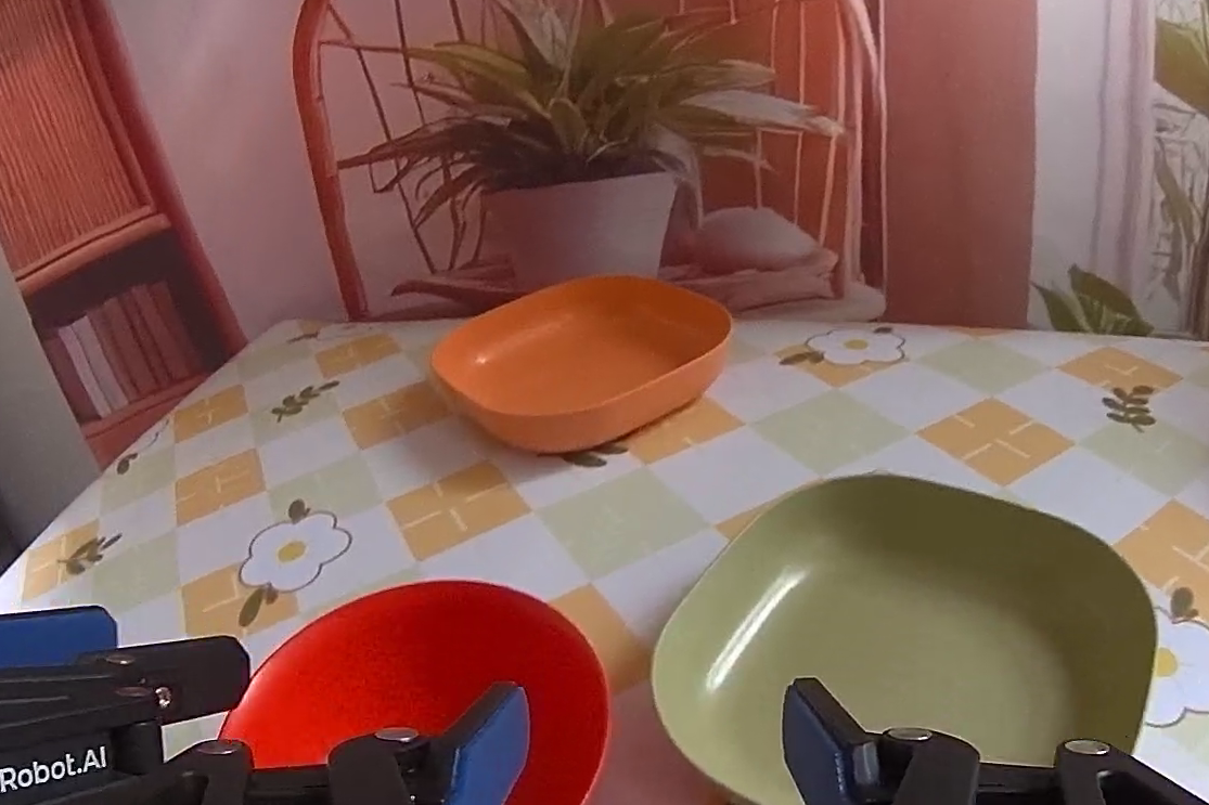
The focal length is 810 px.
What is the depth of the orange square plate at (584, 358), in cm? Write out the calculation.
Physical size ≈ 15.4 cm
Edges: (457, 411), (723, 307)
Size in the image = sqrt((723 - 457)^2 + (411 - 307)^2) = 286 px
Depth = focal length * physical size / size in the image = 810 * 15.4 / 286 = 43.6 cm
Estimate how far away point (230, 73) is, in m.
0.484
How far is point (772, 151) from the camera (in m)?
0.528
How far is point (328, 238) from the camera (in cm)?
59.4
